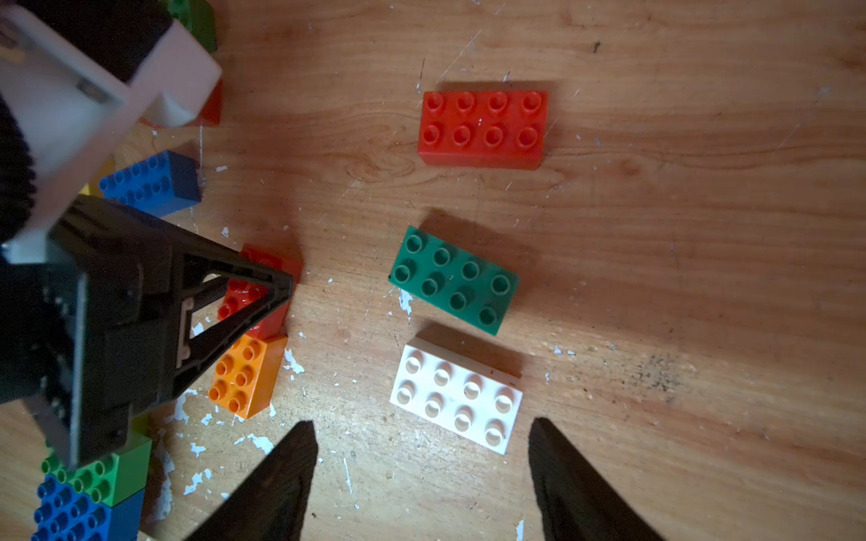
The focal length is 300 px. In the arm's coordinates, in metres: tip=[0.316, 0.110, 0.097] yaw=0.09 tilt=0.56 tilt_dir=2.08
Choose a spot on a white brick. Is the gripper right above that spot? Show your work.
White brick: pixel (457, 396)
Where the gripper would land: (457, 375)
Error right in the image ≈ 0.000 m
Error up in the image ≈ -0.010 m
Image right, in the arm's axes = (cos(yaw), sin(yaw)) = (cos(0.09), sin(0.09)) = (0.996, 0.090)
Image up, in the arm's axes = (-sin(yaw), cos(yaw)) = (-0.090, 0.996)
Move = error right × image right + error up × image up = 0.000 × (0.996, 0.090) + (-0.010) × (-0.090, 0.996) = (0.001, -0.010) m
Target = tip + move = (0.316, 0.110) + (0.001, -0.010) = (0.317, 0.100) m
Distance to move = √(0.001² + (-0.010)²) = 0.010 m
Lined up (within 0.02 m)? 0.010 < 0.02, so yes
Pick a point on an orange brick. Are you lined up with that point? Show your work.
Orange brick: pixel (245, 373)
Where the gripper would land: (457, 375)
Error right in the image ≈ -0.134 m
Error up in the image ≈ -0.010 m
Image right, in the arm's axes = (cos(yaw), sin(yaw)) = (cos(0.09), sin(0.09)) = (0.996, 0.090)
Image up, in the arm's axes = (-sin(yaw), cos(yaw)) = (-0.090, 0.996)
Move = error right × image right + error up × image up = -0.134 × (0.996, 0.090) + (-0.010) × (-0.090, 0.996) = (-0.133, -0.022) m
Target = tip + move = (0.316, 0.110) + (-0.133, -0.022) = (0.183, 0.088) m
Distance to move = √((-0.133)² + (-0.022)²) = 0.135 m
Lined up (within 0.02 m)? 0.135 ≥ 0.02, so no
